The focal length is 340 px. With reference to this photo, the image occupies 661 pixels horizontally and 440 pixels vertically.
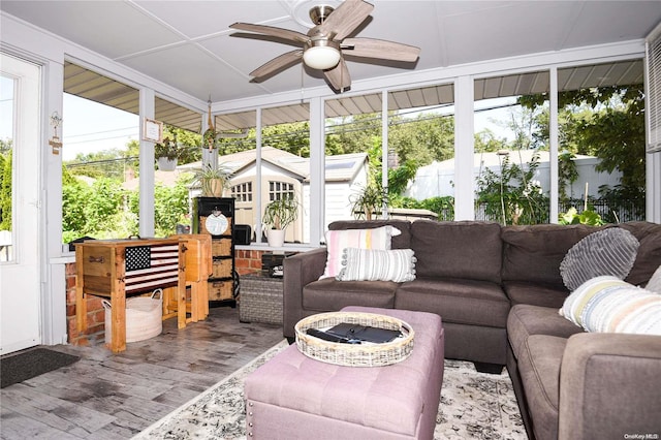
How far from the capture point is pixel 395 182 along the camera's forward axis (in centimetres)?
389

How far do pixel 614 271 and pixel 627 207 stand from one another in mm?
1756

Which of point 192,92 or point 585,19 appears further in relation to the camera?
point 192,92

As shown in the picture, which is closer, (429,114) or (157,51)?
(157,51)

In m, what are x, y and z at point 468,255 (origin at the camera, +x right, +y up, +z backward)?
(1.13, -0.29, -2.78)

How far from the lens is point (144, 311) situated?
2.95 meters

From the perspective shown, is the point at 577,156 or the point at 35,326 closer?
the point at 35,326

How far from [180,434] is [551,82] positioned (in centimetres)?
405

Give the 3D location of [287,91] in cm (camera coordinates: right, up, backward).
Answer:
(-53, 160, -422)

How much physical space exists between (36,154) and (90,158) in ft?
1.50

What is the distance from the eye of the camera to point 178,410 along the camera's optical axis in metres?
1.76

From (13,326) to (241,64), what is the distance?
9.80 feet

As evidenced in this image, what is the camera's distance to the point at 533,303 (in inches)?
83.7

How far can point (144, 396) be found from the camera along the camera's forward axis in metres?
1.92

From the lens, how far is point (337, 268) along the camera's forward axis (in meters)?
2.89

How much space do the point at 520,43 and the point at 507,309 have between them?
242 cm

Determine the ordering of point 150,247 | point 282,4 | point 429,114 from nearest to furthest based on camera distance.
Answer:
point 282,4 < point 150,247 < point 429,114

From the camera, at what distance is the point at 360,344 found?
4.37 ft

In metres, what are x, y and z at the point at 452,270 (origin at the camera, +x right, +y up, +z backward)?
(1.01, -0.41, -2.79)

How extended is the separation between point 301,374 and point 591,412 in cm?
84

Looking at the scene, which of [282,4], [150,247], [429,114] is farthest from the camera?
[429,114]

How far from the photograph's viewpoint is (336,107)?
14.0ft

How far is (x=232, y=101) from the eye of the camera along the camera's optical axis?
4.54m
